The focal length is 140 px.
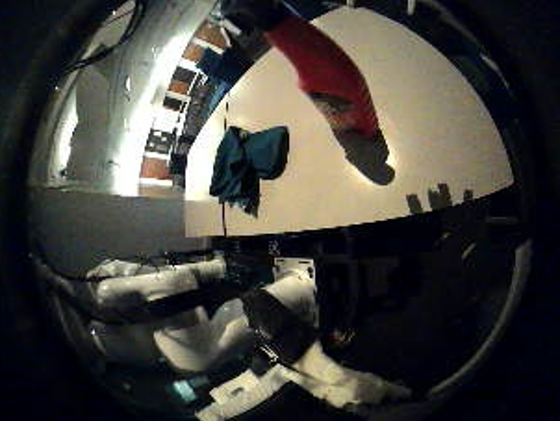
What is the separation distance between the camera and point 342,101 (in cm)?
13.3

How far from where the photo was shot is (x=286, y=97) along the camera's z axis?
13.80 inches

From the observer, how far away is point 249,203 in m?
0.39

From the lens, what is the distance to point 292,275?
34.9 centimetres

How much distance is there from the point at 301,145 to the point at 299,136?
28 mm

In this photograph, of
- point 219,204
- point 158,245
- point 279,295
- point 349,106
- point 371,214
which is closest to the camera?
point 349,106

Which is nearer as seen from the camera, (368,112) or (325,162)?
(368,112)

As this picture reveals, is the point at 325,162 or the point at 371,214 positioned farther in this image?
the point at 325,162

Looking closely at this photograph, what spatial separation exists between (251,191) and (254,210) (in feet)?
0.19

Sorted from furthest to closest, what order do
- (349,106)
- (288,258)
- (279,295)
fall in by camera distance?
(288,258)
(279,295)
(349,106)

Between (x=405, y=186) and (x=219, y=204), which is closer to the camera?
(x=405, y=186)

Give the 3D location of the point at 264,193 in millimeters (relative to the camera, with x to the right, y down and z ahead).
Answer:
(-45, -47, 394)

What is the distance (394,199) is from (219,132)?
81.3 cm

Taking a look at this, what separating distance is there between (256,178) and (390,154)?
1.110 ft

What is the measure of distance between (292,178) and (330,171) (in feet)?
0.32

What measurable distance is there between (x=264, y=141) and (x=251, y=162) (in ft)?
0.23

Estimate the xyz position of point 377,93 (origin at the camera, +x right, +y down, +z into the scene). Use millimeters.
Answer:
(194, -231, 183)

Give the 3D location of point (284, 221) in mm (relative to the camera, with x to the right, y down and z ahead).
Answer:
(11, 27, 338)

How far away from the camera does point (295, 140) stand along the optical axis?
323 millimetres

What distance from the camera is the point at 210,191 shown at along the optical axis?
1.587 ft

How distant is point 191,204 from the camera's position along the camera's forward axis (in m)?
0.95

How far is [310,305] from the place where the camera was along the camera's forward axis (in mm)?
295

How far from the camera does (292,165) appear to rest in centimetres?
32.9
